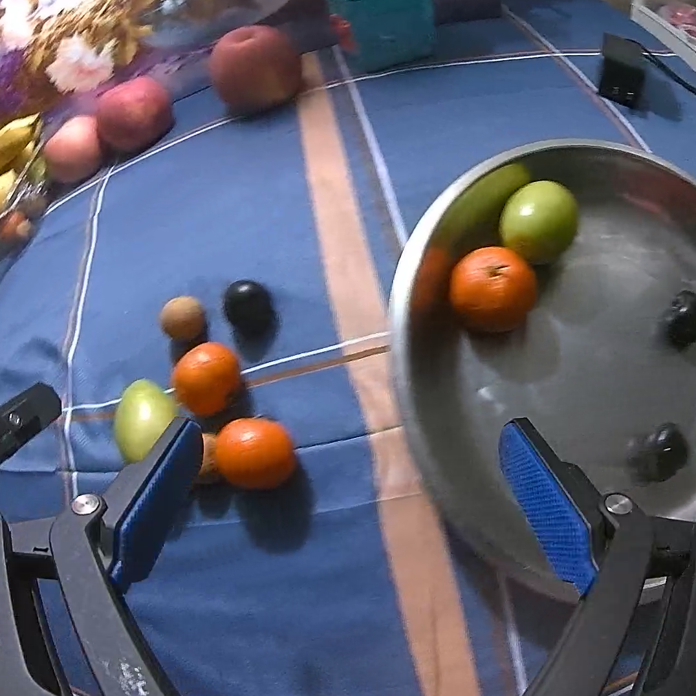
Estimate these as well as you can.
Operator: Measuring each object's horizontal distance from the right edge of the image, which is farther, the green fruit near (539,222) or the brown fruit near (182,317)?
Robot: the brown fruit
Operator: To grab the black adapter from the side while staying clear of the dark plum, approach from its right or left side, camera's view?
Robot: right
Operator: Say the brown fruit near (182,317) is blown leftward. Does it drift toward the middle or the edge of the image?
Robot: the edge
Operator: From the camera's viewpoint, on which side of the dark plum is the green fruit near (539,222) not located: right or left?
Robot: left
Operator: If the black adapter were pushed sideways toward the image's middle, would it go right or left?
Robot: left
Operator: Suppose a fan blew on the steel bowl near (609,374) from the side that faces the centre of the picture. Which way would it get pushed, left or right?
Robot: right
